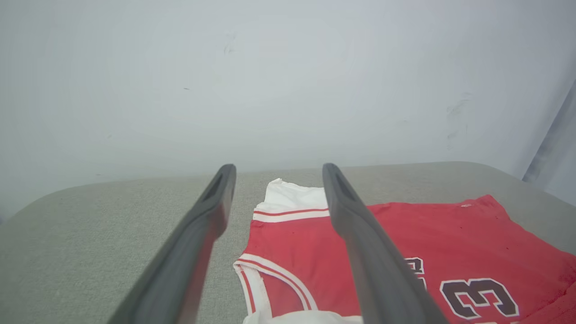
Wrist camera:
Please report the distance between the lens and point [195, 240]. I'd say 0.068 m.
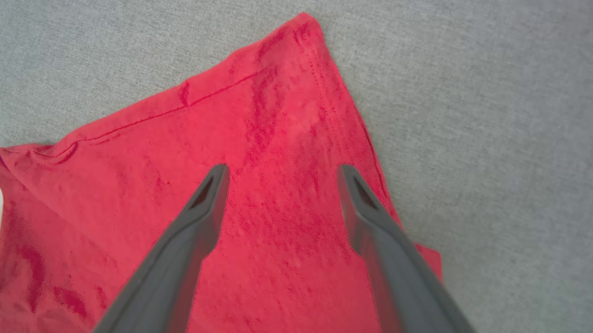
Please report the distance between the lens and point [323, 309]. I'd say 0.181 m.
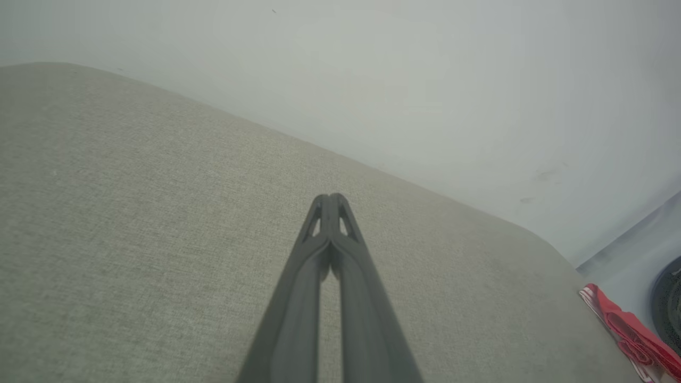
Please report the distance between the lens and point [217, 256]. I'd say 0.208 m.
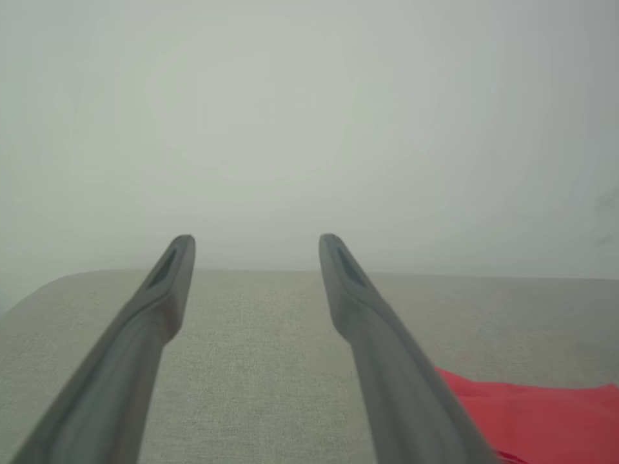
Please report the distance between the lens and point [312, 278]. I'd say 0.506 m.
